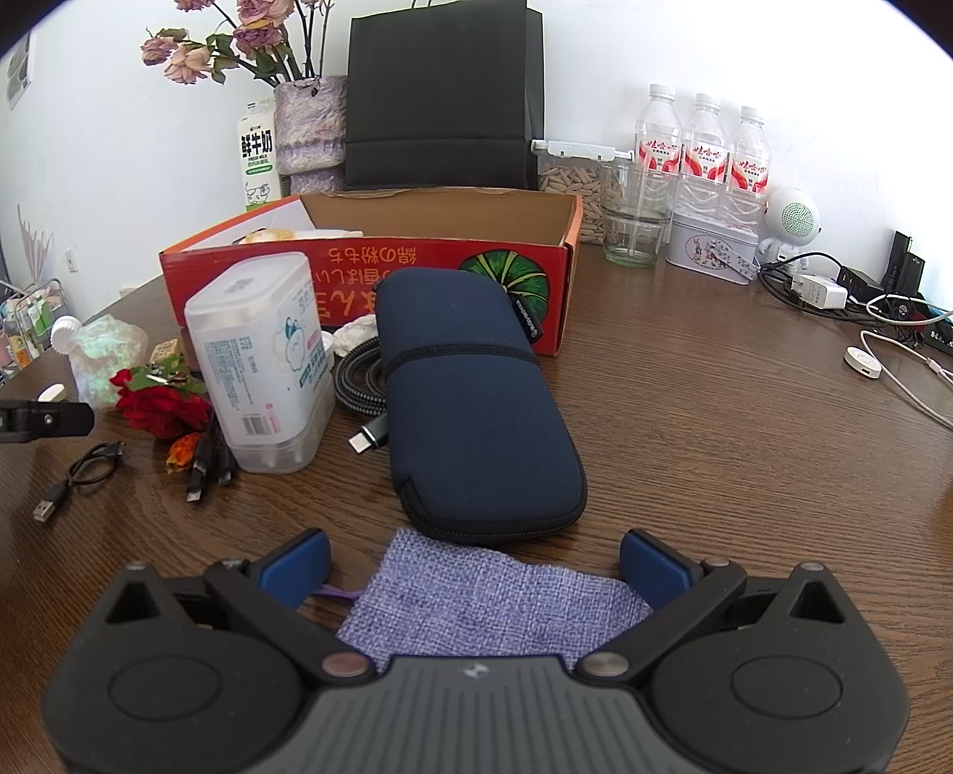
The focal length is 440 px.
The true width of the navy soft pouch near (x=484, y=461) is 6 centimetres.
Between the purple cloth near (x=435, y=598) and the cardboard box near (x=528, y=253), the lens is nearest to the purple cloth.
